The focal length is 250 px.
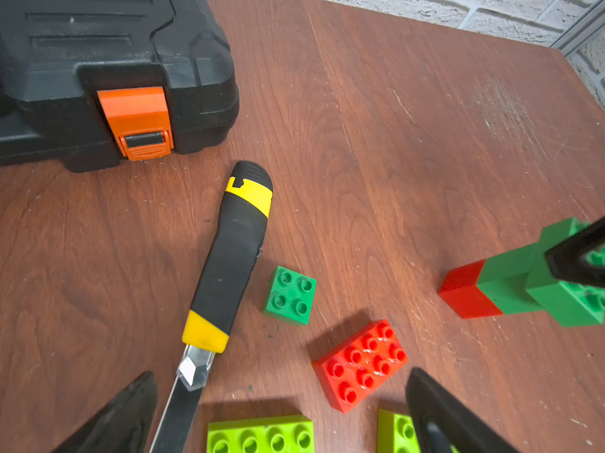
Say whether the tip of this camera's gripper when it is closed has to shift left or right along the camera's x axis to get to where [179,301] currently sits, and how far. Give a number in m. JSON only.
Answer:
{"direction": "left", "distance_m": 0.081}

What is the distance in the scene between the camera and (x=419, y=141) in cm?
32.5

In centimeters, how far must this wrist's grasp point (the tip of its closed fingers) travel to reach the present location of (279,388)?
9.7

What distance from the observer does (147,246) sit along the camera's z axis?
179 mm

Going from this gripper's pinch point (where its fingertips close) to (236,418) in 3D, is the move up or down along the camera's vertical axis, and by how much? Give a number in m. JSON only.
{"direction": "down", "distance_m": 0.064}

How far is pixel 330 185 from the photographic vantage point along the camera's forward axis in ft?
0.84

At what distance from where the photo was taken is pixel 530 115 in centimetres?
43.5

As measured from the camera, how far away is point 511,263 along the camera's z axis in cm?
20.3

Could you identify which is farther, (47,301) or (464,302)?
(464,302)

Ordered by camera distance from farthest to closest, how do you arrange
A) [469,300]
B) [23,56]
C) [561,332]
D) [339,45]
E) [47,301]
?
[339,45]
[561,332]
[469,300]
[47,301]
[23,56]

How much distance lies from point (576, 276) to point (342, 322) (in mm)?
139

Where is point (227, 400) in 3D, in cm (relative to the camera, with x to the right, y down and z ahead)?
(-5.0, 10.7, 16.1)

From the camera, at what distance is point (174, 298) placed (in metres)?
0.17

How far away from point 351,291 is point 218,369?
11.8 cm

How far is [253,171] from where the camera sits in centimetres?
21.3

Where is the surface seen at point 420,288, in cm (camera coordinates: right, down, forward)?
(10.8, 5.5, 24.4)

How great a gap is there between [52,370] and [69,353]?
11 mm

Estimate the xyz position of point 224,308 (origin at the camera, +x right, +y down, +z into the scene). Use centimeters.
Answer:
(-5.4, 5.2, 16.7)

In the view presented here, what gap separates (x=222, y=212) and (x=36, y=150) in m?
0.11

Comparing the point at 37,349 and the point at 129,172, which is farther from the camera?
the point at 129,172

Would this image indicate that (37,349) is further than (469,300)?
No

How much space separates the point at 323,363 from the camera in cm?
17.5

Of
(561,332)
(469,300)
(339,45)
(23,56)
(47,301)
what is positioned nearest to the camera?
(23,56)

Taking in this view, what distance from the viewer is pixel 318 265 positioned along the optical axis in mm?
219

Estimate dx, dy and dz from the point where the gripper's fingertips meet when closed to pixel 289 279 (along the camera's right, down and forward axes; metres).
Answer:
(-0.003, -0.016, 0.091)

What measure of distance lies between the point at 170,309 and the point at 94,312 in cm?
4.6

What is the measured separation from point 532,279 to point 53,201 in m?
0.33
